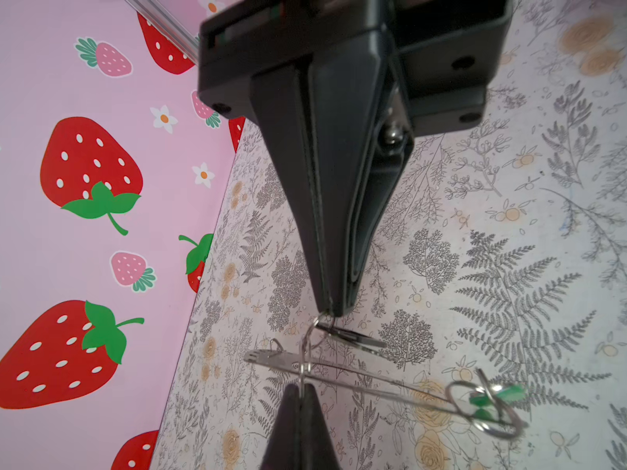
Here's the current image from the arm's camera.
[request] Need the farther of pixel (517, 291) and pixel (325, 306) from the camera.
[reply] Pixel (517, 291).
[request] distance camera pixel (249, 329)
[reply] ~18.0 in.
[request] Between pixel (314, 203) and pixel (470, 199), what's the distance?
[reply] ~11.1 in.
[request] pixel (470, 199) or pixel (314, 203) nearer to camera
[reply] Pixel (314, 203).
[request] Checking: how far is pixel (325, 306) from pixel (597, 233)?
[reply] ~10.8 in.
[request] What's the z-distance of pixel (597, 233) from the camera?
[reply] ~9.2 in.
